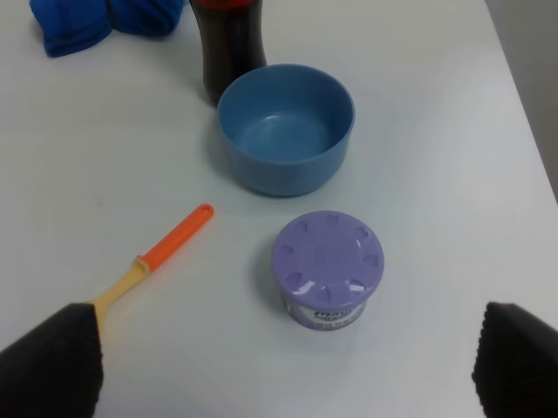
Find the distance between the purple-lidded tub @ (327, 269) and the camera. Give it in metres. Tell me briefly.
About 0.352m from the camera.
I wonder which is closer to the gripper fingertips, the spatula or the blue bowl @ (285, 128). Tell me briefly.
It's the spatula that's closer.
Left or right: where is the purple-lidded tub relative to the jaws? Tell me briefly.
I'm going with right.
